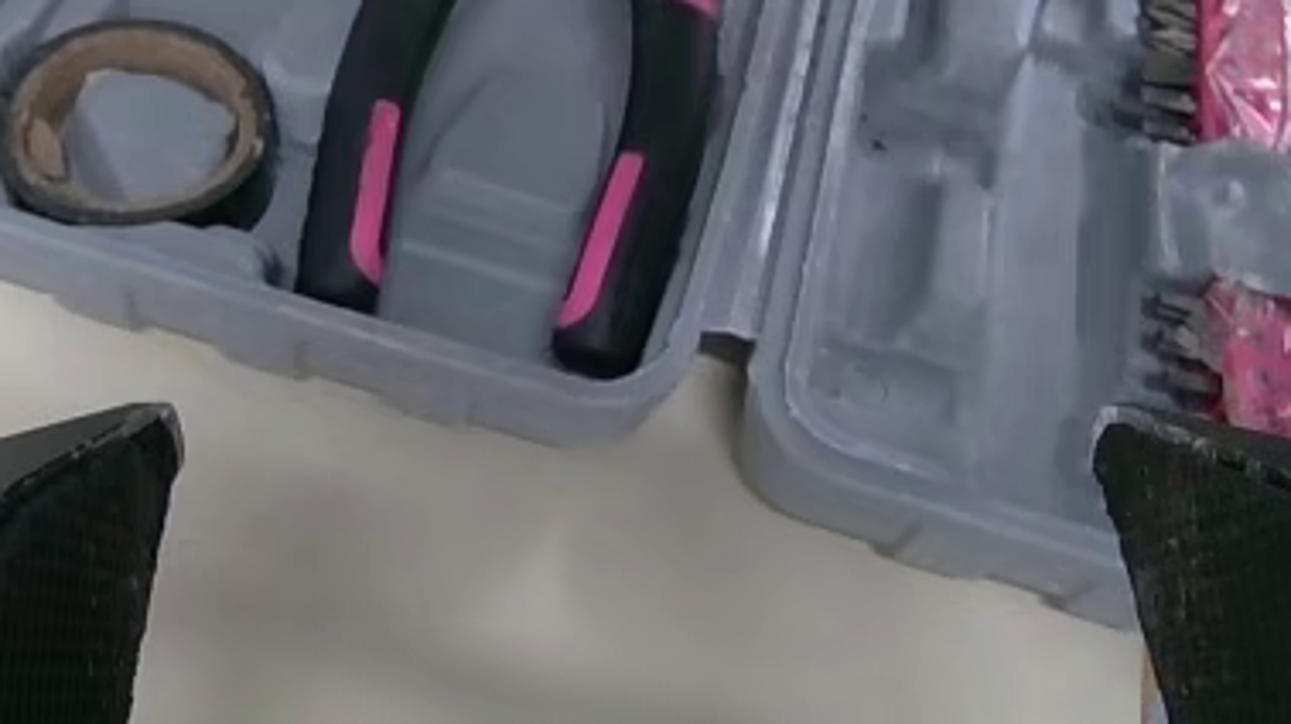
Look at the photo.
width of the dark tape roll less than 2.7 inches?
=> yes
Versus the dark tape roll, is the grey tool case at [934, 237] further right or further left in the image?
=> right
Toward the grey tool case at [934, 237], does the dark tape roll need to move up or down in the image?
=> down
